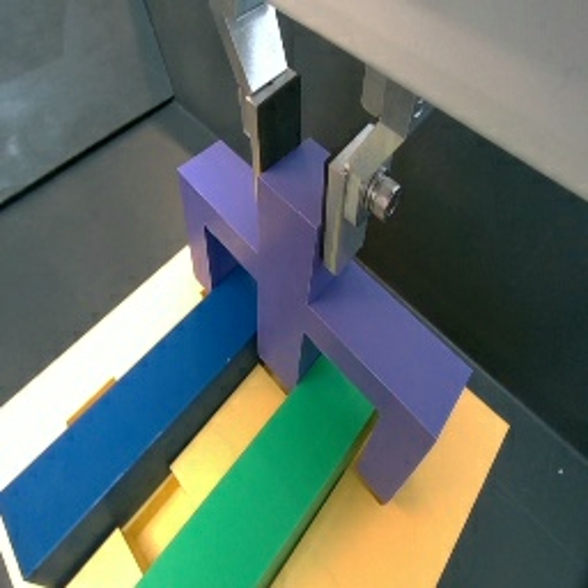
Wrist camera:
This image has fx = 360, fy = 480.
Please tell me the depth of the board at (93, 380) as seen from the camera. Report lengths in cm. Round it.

~23 cm.

